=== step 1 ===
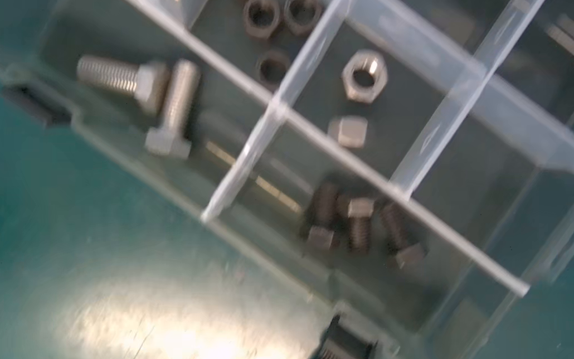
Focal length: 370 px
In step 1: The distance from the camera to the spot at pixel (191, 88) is 222 millimeters.
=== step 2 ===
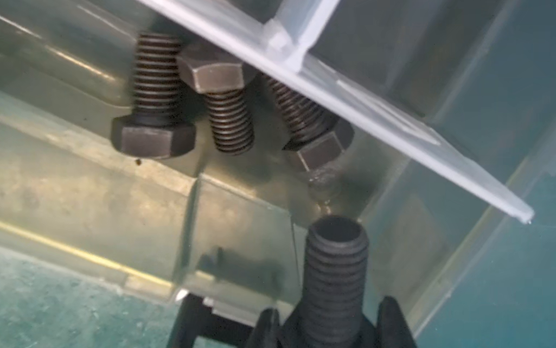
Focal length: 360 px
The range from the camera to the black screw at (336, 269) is 76 millimeters.
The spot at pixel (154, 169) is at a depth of 132 millimeters.
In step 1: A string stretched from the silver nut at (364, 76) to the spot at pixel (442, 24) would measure 51 millimeters.
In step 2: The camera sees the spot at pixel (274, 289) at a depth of 116 millimeters.
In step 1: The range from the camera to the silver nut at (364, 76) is 221 millimeters.
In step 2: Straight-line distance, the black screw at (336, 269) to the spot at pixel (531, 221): 139 millimeters.
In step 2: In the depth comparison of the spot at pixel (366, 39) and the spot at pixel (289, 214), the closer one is the spot at pixel (366, 39).
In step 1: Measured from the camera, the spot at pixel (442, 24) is 219 millimeters away.
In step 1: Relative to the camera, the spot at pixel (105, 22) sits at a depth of 234 millimeters.
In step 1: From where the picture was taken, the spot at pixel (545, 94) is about 216 millimeters away.
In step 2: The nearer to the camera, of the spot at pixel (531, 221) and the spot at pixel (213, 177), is the spot at pixel (213, 177).
